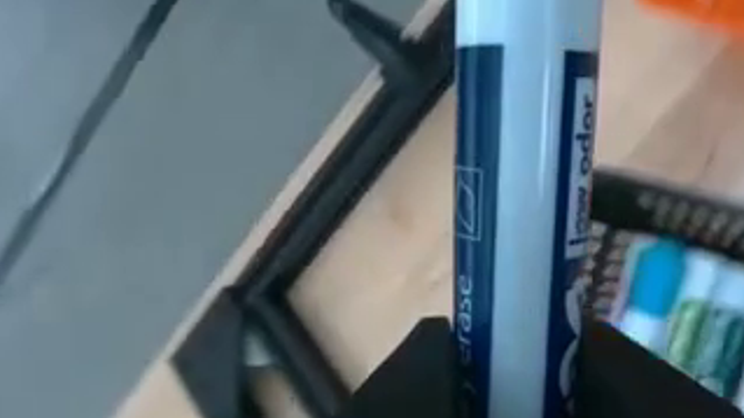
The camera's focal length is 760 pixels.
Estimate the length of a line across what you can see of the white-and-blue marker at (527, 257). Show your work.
Physical size ≈ 1.6 cm
Opposite edges: (455, 256), (583, 258)
Size in the image = √((583 - 455)² + (258 - 256)²) = 128 px
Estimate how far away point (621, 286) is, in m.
0.296
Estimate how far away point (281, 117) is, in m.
1.640
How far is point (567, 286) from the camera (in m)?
0.092
